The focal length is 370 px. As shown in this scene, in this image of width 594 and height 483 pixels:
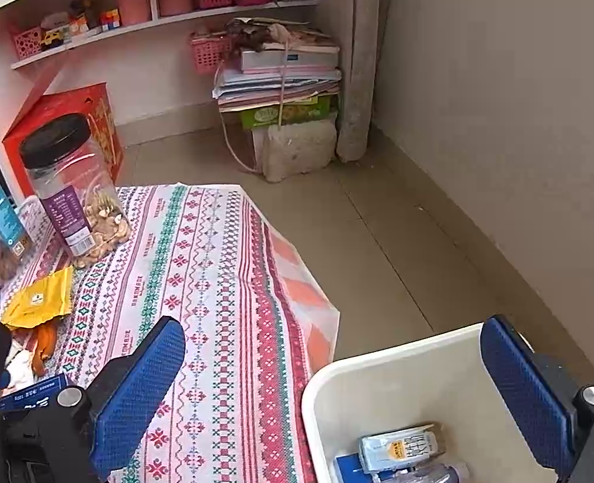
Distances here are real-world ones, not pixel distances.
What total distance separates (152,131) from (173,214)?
0.907 metres

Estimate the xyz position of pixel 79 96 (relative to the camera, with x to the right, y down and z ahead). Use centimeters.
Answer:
(-68.1, -42.4, 90.8)

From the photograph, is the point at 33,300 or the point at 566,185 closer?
the point at 33,300

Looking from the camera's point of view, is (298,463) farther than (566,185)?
No

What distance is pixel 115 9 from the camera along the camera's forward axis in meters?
0.814

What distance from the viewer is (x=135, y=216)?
0.475 meters

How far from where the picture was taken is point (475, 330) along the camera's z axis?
1.047 ft

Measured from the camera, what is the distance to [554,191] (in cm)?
47.1

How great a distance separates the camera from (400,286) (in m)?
0.704

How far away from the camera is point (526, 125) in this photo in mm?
496

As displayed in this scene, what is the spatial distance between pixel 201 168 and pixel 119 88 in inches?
17.78

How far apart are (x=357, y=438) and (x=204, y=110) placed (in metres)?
1.144

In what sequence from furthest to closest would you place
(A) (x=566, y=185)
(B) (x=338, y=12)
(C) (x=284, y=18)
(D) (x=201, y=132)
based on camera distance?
(D) (x=201, y=132), (C) (x=284, y=18), (B) (x=338, y=12), (A) (x=566, y=185)

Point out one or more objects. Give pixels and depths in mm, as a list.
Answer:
- small carton [397, 448]: 414 mm
- bin [394, 364]: 318 mm

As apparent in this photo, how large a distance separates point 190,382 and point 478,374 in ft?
0.988

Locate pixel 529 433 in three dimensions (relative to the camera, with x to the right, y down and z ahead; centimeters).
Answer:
(5.6, 4.9, 6.8)

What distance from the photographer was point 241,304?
0.362 meters

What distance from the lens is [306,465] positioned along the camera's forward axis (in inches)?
9.63
